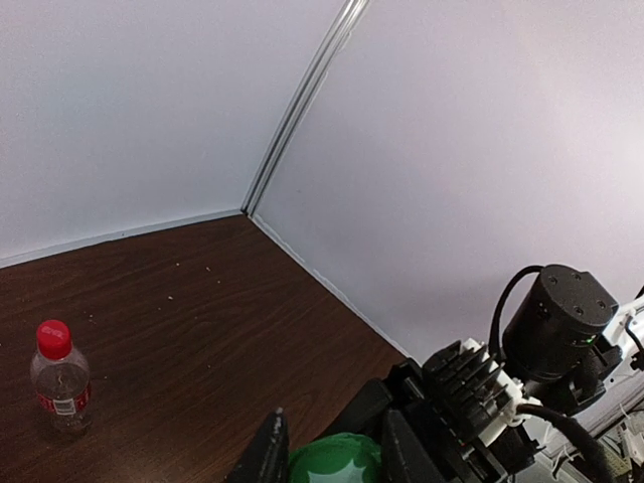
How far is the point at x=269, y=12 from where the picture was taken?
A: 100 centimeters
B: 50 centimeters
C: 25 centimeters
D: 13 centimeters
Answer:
B
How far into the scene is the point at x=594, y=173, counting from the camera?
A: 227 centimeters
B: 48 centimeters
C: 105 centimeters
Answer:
B
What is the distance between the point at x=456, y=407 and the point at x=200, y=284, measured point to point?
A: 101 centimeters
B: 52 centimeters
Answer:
B
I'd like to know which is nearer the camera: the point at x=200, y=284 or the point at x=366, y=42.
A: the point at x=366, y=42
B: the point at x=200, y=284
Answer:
B
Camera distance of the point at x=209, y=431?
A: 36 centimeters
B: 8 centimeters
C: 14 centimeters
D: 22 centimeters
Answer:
A
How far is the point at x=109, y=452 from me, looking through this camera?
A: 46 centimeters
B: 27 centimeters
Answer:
B
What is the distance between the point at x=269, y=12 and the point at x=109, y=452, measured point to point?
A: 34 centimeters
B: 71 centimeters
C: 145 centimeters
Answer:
B
